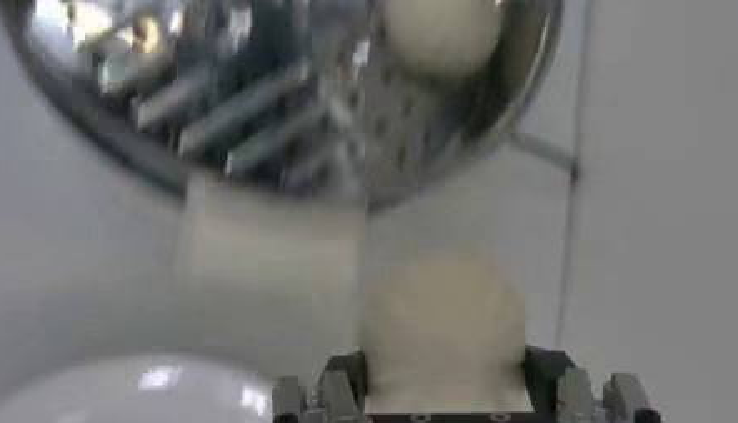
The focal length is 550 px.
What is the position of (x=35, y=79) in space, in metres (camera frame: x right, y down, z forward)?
(-0.159, -0.063, 0.284)

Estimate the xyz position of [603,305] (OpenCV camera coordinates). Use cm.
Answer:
(23.6, 9.4, 52.9)

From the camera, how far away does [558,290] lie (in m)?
0.54

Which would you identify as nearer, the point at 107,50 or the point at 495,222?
the point at 107,50

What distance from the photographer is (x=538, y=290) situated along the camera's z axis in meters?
0.53

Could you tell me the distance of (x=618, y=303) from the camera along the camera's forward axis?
538 millimetres

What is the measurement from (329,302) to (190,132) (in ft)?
0.70

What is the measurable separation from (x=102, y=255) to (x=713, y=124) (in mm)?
644

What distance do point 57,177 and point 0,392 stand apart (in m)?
0.15

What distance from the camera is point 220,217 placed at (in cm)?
25.8

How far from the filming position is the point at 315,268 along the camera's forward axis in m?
0.28

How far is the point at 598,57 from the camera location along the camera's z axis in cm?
58.0

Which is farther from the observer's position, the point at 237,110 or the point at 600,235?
the point at 600,235

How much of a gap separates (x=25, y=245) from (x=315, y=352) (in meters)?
0.22

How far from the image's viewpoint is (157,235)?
440mm

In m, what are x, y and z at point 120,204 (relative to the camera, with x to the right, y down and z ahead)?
(-0.185, -0.005, 0.435)

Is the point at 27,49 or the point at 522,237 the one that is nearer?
the point at 27,49

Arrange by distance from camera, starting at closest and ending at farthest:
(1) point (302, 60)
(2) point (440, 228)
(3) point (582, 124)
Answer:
(1) point (302, 60)
(2) point (440, 228)
(3) point (582, 124)

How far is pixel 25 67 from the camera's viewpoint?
0.926 feet

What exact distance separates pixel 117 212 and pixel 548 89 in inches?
16.72

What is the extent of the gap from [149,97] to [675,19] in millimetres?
591

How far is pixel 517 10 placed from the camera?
333 millimetres

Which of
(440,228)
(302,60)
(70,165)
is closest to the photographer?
(302,60)
